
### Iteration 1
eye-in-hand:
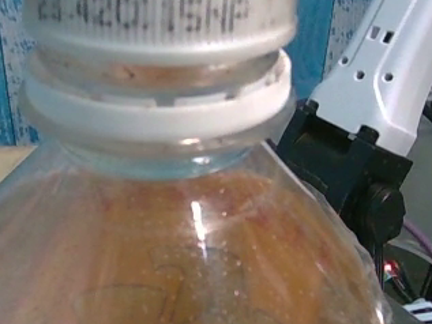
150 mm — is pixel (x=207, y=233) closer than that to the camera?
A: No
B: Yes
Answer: B: Yes
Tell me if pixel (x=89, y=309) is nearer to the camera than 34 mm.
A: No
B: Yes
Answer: A: No
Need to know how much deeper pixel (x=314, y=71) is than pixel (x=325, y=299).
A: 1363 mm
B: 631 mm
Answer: B: 631 mm

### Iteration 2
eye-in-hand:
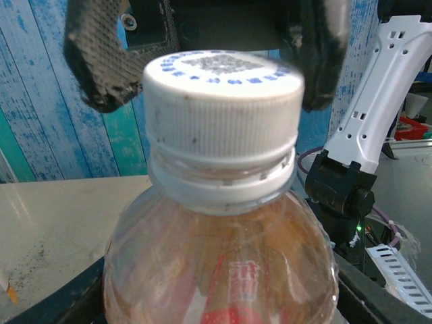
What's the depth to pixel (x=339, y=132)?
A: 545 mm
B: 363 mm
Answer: B: 363 mm
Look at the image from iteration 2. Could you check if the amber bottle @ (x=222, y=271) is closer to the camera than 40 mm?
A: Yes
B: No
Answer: B: No
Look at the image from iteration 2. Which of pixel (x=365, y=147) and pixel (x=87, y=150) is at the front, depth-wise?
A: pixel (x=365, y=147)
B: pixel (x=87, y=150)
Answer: A: pixel (x=365, y=147)

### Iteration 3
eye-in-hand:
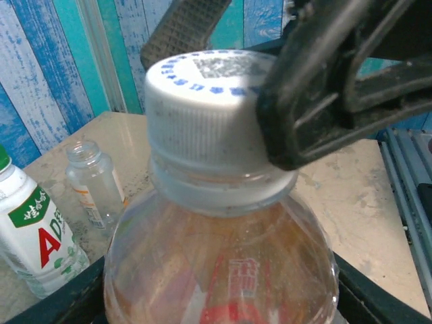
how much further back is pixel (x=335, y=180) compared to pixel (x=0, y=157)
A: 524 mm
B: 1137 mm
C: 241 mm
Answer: C: 241 mm
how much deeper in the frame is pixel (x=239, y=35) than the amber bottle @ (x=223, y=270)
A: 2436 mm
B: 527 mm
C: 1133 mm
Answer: B: 527 mm
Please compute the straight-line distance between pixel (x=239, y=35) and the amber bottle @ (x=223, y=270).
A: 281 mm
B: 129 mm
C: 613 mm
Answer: C: 613 mm
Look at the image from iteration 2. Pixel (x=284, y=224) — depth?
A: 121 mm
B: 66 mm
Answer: B: 66 mm
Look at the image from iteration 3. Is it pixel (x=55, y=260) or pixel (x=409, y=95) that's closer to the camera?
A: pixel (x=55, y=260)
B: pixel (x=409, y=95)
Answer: B: pixel (x=409, y=95)
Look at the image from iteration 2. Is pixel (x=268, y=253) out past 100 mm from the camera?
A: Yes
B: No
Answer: B: No
